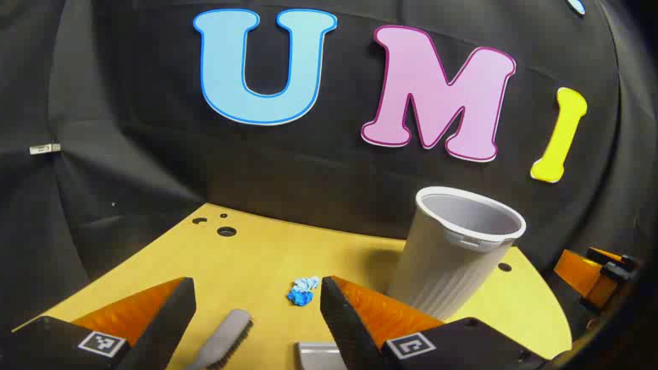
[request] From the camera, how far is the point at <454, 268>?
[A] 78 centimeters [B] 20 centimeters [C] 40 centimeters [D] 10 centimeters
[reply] C
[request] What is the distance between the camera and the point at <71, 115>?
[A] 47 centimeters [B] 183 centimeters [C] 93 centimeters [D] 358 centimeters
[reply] A
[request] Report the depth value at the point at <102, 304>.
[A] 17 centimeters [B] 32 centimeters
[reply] B
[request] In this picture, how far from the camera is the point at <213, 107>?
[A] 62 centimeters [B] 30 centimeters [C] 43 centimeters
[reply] A
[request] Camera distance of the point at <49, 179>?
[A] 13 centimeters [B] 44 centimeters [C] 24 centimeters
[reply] B
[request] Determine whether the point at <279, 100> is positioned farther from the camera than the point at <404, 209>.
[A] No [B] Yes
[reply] A
